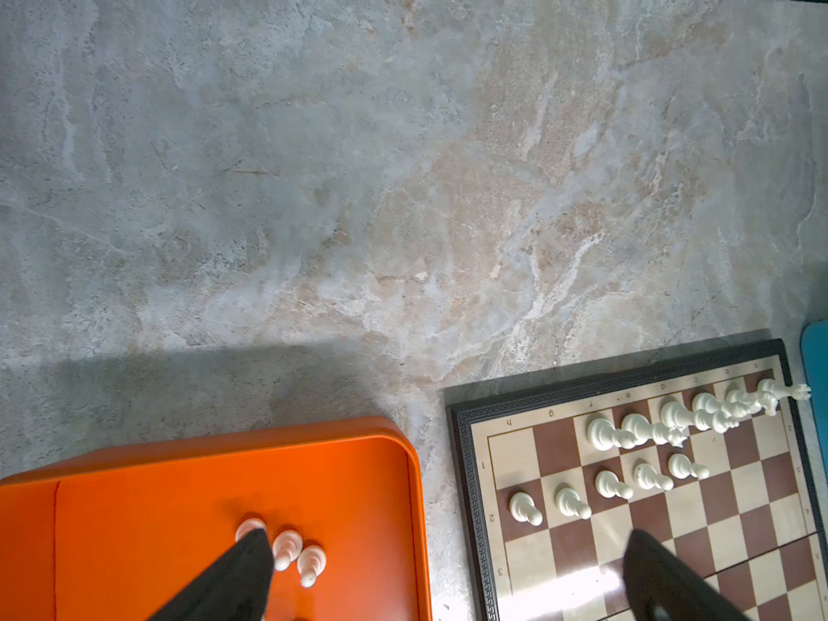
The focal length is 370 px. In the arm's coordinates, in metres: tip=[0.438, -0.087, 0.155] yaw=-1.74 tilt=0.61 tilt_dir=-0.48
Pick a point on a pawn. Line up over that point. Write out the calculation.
Pawn: pixel (310, 559)
Where the gripper would land: (395, 449)
Error right in the image ≈ -0.048 m
Error up in the image ≈ -0.053 m
Image right, in the arm's axes = (cos(yaw), sin(yaw)) = (cos(-1.74), sin(-1.74)) = (-0.168, -0.986)
Image up, in the arm's axes = (-sin(yaw), cos(yaw)) = (0.986, -0.168)
Move = error right * image right + error up * image up = -0.048 * (-0.168, -0.986) + (-0.053) * (0.986, -0.168) = (-0.044, 0.056) m
Goal = tip + move = (0.438, -0.087) + (-0.044, 0.056) = (0.394, -0.031) m
Length of the move = sqrt((-0.044)^2 + 0.056^2) = 0.071 m
Lined up before the move (within 0.02 m)? 0.071 >= 0.02, so no
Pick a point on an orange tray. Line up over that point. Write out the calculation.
Orange tray: pixel (81, 541)
Where the gripper would land: (395, 449)
Error right in the image ≈ -0.162 m
Error up in the image ≈ -0.037 m
Image right, in the arm's axes = (cos(yaw), sin(yaw)) = (cos(-1.74), sin(-1.74)) = (-0.168, -0.986)
Image up, in the arm's axes = (-sin(yaw), cos(yaw)) = (0.986, -0.168)
Move = error right * image right + error up * image up = -0.162 * (-0.168, -0.986) + (-0.037) * (0.986, -0.168) = (-0.009, 0.166) m
Goal = tip + move = (0.438, -0.087) + (-0.009, 0.166) = (0.429, 0.079) m
Length of the move = sqrt((-0.009)^2 + 0.166^2) = 0.166 m
Lined up before the move (within 0.02 m)? 0.166 >= 0.02, so no
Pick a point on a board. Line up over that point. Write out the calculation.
Board: pixel (739, 523)
Where the gripper would land: (395, 449)
Error right in the image ≈ 0.258 m
Error up in the image ≈ -0.060 m
Image right, in the arm's axes = (cos(yaw), sin(yaw)) = (cos(-1.74), sin(-1.74)) = (-0.168, -0.986)
Image up, in the arm's axes = (-sin(yaw), cos(yaw)) = (0.986, -0.168)
Move = error right * image right + error up * image up = 0.258 * (-0.168, -0.986) + (-0.060) * (0.986, -0.168) = (-0.103, -0.244) m
Goal = tip + move = (0.438, -0.087) + (-0.103, -0.244) = (0.335, -0.331) m
Length of the move = sqrt((-0.103)^2 + (-0.244)^2) = 0.265 m
Lined up before the move (within 0.02 m)? 0.265 >= 0.02, so no
